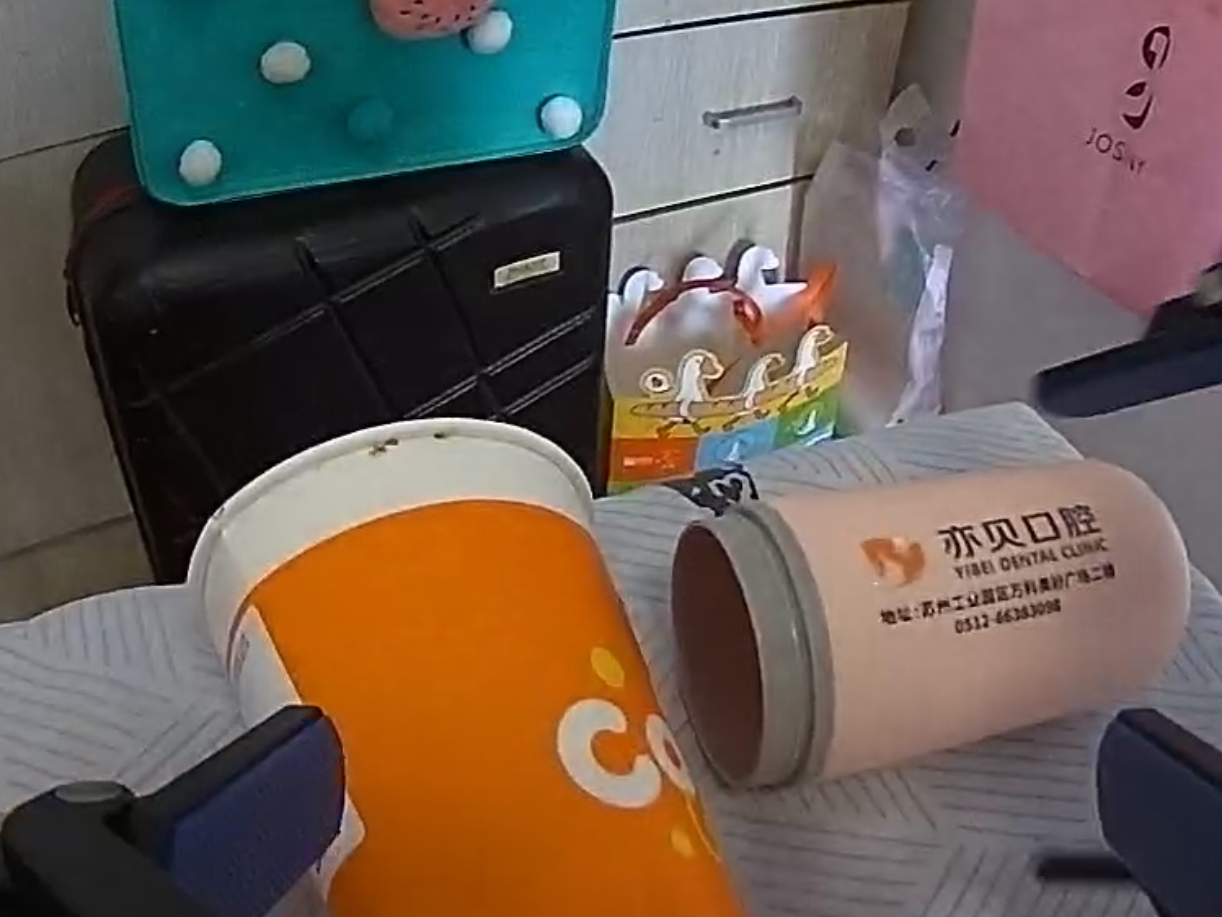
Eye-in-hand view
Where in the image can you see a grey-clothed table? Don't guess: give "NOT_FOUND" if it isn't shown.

x=909, y=881

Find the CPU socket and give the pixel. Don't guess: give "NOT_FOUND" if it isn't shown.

NOT_FOUND

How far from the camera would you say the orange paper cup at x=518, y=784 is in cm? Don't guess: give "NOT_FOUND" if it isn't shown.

18.6 centimeters, roughly.

